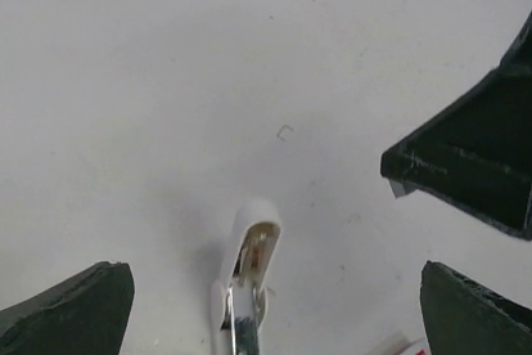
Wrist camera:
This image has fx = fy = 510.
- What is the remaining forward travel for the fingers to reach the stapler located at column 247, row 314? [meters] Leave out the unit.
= 0.055
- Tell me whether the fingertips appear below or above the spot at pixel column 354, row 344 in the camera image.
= above
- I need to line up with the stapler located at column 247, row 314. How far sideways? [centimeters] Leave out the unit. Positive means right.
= -1.4
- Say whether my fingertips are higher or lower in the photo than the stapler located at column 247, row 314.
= higher
